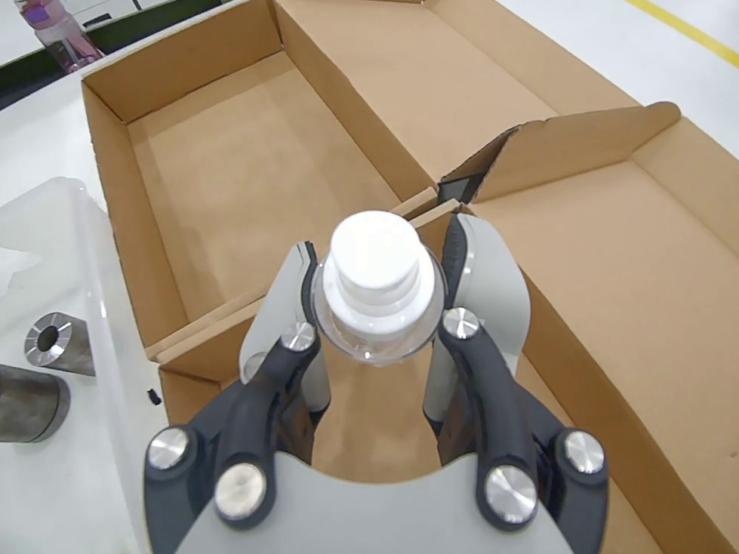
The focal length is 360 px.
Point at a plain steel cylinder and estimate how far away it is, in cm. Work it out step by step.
Pixel: (57, 340)
Opposite edges: (57, 369), (66, 315)
Apparent size = sqrt((66 - 57)^2 + (369 - 315)^2) = 55 px
Real size ≈ 3.7 cm
Depth = focal length * real size / apparent size = 360 * 3.7 / 55 = 24.2 cm
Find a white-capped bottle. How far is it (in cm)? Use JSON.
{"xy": [379, 284], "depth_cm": 8.4}
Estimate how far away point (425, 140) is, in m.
0.27
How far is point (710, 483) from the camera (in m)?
0.16
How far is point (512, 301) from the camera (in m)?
0.10
